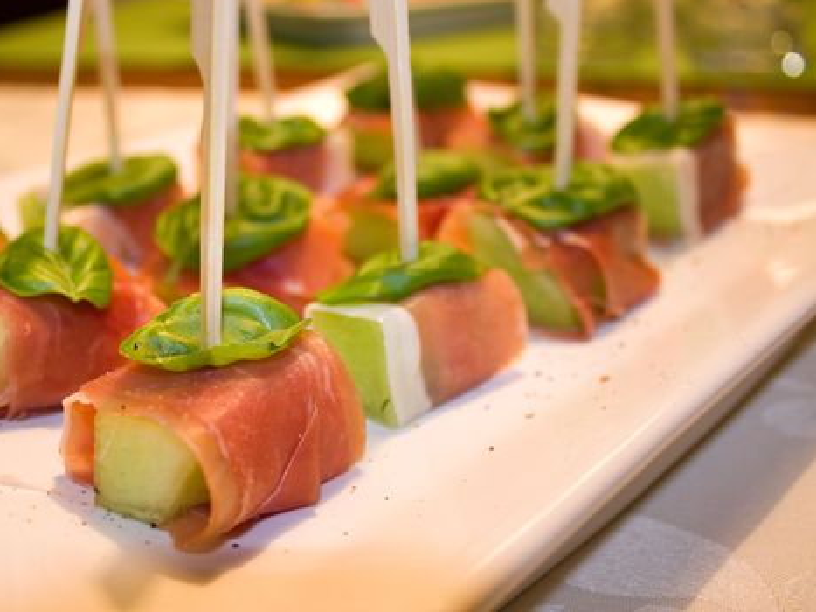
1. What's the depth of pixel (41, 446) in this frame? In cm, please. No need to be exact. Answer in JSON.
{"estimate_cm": 31}
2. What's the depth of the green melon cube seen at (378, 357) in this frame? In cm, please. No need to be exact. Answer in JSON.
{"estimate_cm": 31}
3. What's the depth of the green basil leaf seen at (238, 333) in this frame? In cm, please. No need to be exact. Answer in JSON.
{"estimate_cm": 29}
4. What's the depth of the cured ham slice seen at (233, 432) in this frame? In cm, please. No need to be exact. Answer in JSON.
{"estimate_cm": 28}
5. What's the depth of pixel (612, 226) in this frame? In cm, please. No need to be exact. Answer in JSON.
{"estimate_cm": 36}
